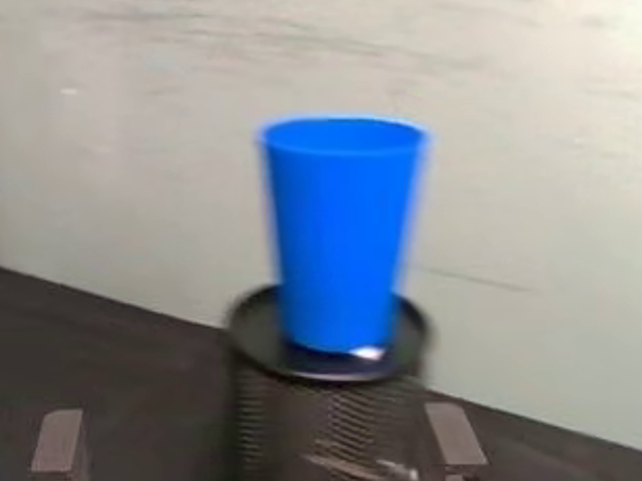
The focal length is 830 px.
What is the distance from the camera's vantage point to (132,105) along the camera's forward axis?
2.809ft

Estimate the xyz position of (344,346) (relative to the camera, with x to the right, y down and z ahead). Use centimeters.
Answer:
(0.8, 4.0, 32.7)

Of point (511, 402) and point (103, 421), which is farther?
point (511, 402)

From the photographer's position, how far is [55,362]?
490mm

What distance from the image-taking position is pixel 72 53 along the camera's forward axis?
2.862 feet

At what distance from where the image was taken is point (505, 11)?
0.656 m

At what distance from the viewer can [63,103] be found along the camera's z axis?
900 millimetres

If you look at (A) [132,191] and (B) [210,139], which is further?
(A) [132,191]

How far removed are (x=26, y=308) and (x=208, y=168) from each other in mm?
323

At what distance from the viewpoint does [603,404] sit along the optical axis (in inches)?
28.98

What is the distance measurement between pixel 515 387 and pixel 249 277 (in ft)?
0.897

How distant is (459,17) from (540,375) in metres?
0.312

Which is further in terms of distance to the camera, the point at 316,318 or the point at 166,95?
the point at 166,95

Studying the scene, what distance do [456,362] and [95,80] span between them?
471 mm

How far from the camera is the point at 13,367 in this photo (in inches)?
18.96

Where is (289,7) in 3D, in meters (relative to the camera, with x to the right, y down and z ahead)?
(-0.028, -0.212, 0.737)

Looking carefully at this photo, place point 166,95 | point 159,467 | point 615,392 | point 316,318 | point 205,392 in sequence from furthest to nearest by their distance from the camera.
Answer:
point 166,95
point 615,392
point 205,392
point 159,467
point 316,318

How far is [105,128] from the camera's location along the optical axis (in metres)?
0.884

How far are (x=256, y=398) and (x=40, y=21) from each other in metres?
0.697

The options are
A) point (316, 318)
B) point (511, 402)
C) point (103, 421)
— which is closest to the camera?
point (316, 318)

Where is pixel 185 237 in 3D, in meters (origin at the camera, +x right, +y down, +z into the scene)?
(-0.147, -0.004, 0.884)

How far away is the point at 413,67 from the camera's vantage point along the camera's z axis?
2.315 ft

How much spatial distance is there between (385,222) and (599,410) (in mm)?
502
